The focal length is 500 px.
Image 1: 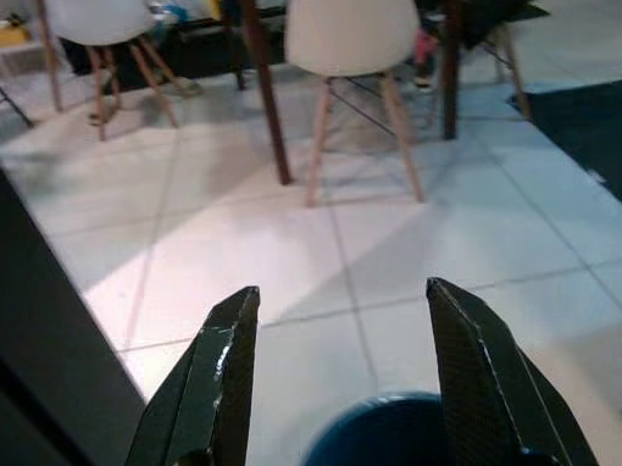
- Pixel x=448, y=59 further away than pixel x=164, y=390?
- Yes.
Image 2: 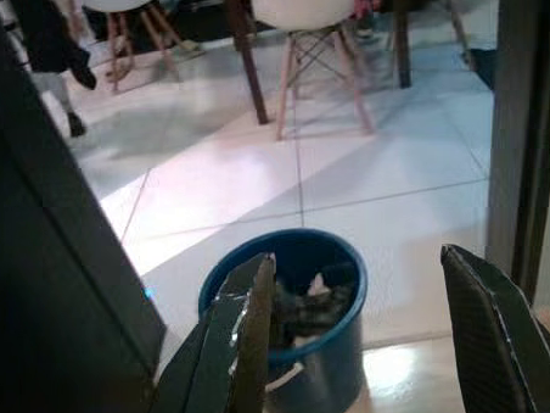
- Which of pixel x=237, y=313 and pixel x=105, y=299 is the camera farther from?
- Pixel x=105, y=299.
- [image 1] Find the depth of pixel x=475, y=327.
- Approximately 8.7 cm.
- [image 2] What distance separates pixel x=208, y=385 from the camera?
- Approximately 7.4 cm.
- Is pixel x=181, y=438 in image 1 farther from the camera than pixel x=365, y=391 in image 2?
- No.
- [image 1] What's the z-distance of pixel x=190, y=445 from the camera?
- Approximately 7.0 cm.
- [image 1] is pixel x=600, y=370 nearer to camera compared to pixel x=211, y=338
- No.
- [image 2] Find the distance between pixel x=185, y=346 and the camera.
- Approximately 8.5 cm.
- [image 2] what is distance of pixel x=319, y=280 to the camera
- Approximately 97.6 cm.
